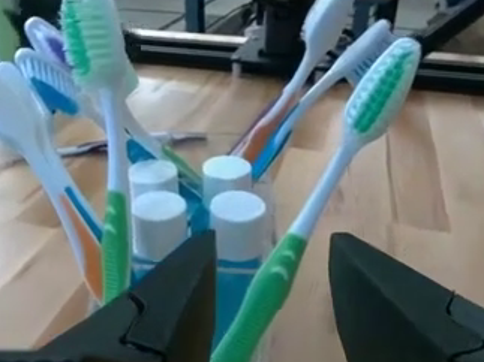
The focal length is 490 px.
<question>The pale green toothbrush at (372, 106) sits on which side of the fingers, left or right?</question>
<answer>right</answer>
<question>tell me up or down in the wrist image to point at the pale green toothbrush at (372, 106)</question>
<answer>up</answer>
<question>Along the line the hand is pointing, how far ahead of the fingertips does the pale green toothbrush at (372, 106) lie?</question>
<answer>4 cm</answer>
